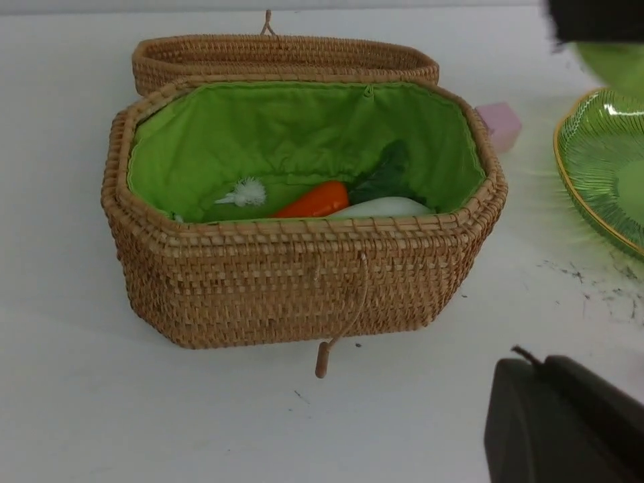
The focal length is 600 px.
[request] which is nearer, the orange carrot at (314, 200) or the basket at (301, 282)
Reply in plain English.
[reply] Between the orange carrot at (314, 200) and the basket at (301, 282), the lens is nearest to the basket.
